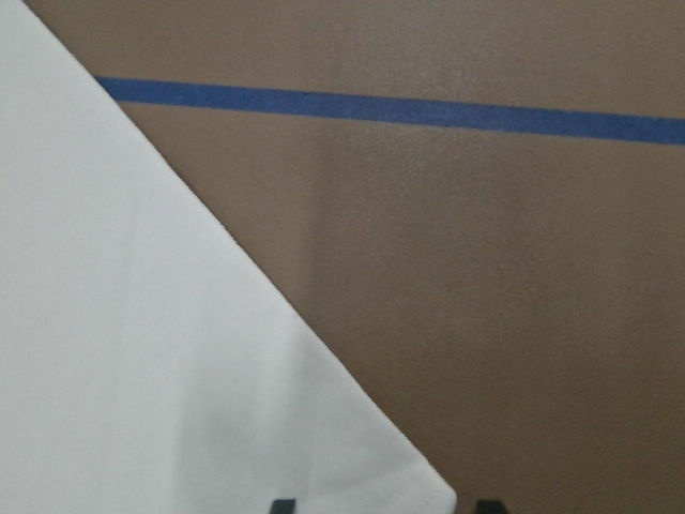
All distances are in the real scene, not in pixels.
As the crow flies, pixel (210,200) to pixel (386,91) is 7.7 cm.
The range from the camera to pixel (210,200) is 18.0 cm.
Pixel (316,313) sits 16.8 cm from the camera.
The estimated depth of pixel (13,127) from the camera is 19.2 cm.
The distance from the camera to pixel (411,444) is 15.4 cm.
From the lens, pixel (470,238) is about 16.9 cm away.
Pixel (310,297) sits 16.9 cm from the camera.
